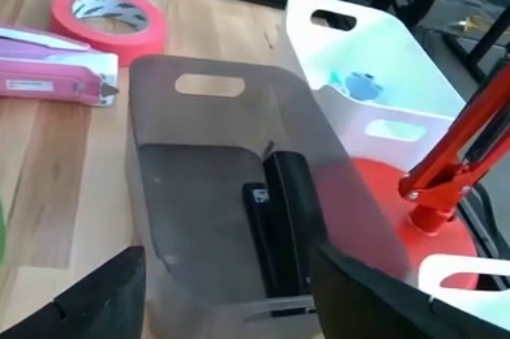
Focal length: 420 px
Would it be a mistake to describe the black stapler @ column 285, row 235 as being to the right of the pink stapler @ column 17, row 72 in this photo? no
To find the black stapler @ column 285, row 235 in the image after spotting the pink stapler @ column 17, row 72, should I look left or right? right
